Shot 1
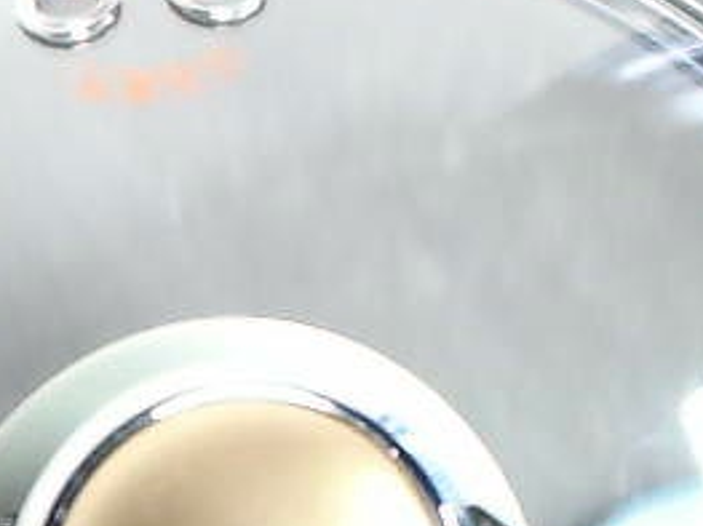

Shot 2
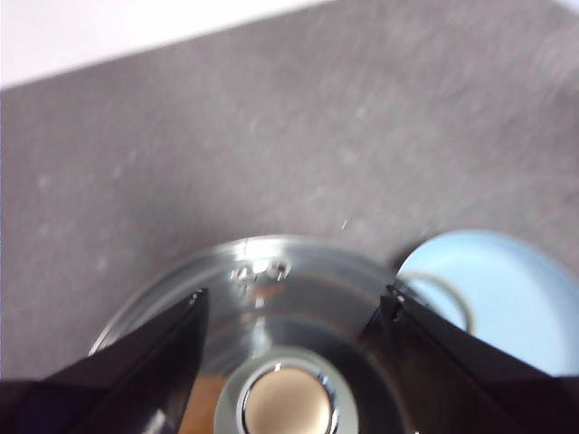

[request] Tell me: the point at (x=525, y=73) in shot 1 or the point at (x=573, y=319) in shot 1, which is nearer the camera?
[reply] point at (x=573, y=319) in shot 1
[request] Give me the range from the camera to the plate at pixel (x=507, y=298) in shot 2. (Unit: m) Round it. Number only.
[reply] 0.43
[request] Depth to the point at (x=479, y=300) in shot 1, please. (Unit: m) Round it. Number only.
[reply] 0.60
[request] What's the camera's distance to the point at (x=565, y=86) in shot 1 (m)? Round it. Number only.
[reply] 0.69
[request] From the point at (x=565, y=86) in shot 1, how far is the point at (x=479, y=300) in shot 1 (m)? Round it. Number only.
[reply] 0.16
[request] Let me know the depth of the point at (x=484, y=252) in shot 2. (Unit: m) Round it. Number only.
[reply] 0.45
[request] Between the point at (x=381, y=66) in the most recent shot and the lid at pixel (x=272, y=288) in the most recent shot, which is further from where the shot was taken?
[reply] point at (x=381, y=66) in the most recent shot
